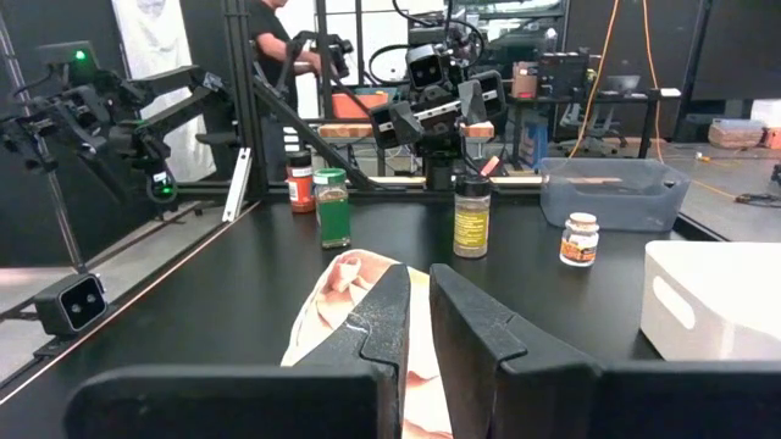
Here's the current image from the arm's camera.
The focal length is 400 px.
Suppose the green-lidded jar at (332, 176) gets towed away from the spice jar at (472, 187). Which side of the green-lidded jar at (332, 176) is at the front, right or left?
Left.
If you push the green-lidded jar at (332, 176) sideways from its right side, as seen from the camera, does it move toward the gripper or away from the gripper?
Away from the gripper.
